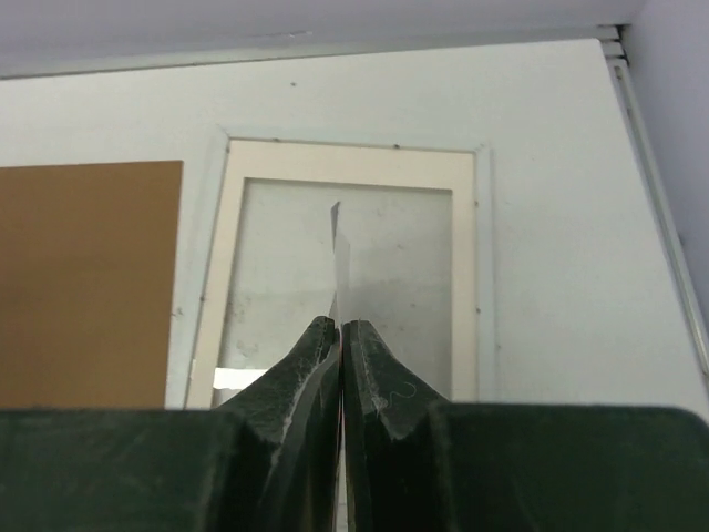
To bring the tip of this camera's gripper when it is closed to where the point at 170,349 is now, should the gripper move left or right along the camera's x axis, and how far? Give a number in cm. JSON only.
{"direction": "left", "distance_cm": 20.4}

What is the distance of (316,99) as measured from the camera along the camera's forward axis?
2.115 feet

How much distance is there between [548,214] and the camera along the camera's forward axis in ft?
1.956

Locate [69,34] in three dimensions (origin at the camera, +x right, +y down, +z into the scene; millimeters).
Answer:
(-381, -309, 630)

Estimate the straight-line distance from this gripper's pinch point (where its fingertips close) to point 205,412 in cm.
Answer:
11.6

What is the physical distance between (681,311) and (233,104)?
616 mm

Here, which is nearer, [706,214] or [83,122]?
[706,214]

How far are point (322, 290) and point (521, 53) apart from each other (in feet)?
1.436

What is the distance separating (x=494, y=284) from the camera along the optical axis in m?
0.567

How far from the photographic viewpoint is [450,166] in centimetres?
60.1

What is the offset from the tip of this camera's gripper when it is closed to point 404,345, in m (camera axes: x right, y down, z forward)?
(0.060, 0.069, 0.381)

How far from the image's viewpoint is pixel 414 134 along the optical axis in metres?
0.626

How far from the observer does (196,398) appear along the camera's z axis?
52.6cm

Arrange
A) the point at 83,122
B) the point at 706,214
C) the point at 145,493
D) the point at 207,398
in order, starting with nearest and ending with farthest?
1. the point at 145,493
2. the point at 207,398
3. the point at 706,214
4. the point at 83,122

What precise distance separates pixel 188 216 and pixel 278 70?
0.241 meters

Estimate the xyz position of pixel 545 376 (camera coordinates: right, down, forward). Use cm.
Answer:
(21.3, 12.3, 53.5)

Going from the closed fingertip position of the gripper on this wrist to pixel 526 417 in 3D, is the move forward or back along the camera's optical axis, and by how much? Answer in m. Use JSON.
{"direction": "back", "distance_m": 0.116}

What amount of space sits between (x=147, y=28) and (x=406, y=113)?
362mm

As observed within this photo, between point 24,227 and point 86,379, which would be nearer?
point 86,379

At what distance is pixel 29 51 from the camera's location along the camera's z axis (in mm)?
650

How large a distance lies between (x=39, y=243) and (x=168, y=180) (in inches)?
6.81

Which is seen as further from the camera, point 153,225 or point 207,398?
point 153,225

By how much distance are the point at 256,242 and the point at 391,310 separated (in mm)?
181

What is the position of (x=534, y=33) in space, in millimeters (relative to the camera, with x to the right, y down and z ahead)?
(255, -329, 678)

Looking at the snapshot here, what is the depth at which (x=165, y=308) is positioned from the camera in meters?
0.555

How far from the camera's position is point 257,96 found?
645mm

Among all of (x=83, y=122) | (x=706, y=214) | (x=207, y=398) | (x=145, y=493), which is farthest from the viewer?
(x=83, y=122)
